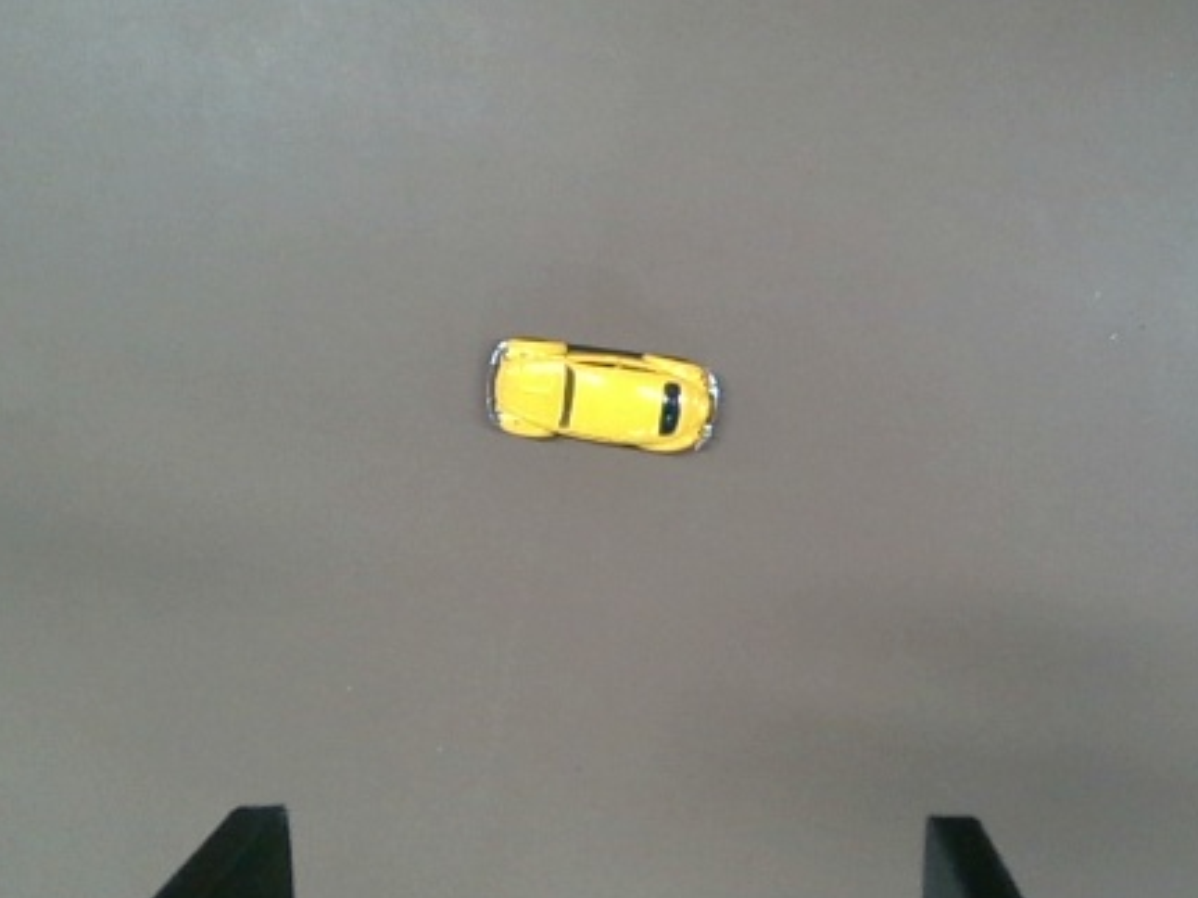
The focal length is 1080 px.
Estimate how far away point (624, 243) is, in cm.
53.7
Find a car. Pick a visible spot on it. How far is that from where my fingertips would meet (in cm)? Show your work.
Where the fingertips would meet: at (617, 838), depth ≈ 16.4 cm
Car: at (601, 396), depth ≈ 51.2 cm
Ahead = object depth - fingertip depth = 51.2 - 16.4 = 34.8 cm
Right of the fingertips ≈ -3.0 cm
Down from the fingertips ≈ -8.4 cm
Distance = sqrt(ahead^2 + right^2 + down^2) = sqrt(34.8^2 + (-3.0)^2 + (-8.4)^2) = 35.9 cm
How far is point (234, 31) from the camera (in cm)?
51.9
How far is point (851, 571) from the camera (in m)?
0.564
